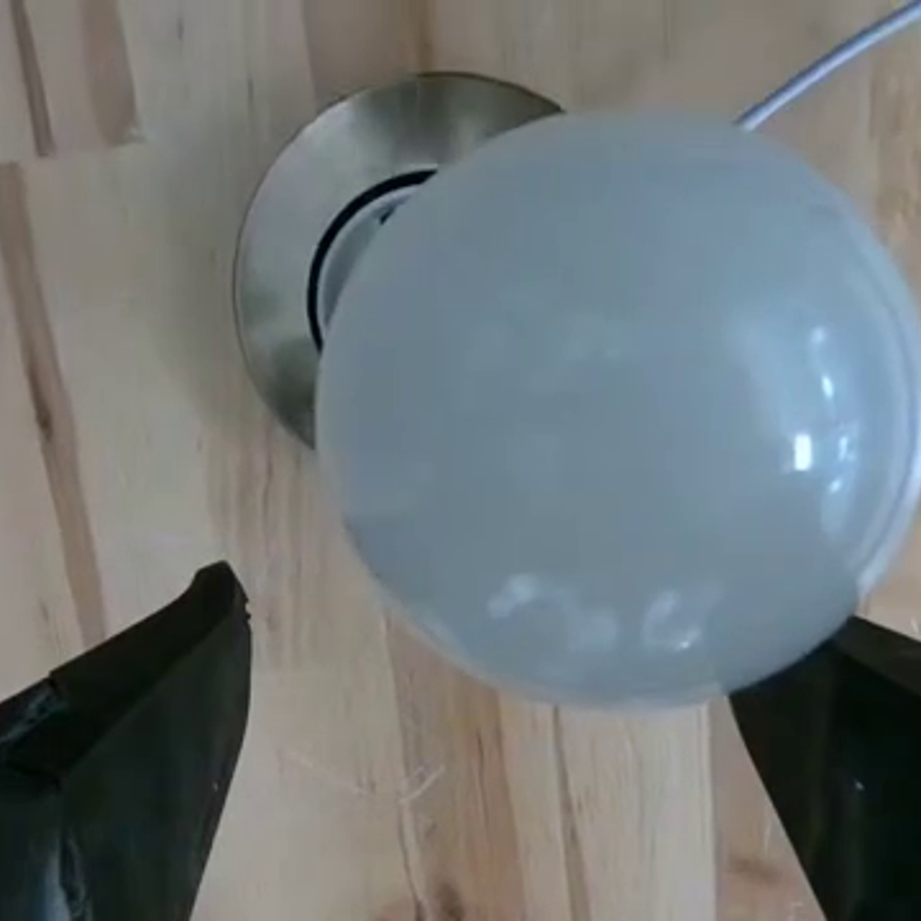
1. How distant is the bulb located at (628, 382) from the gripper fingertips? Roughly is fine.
approx. 0.05 m
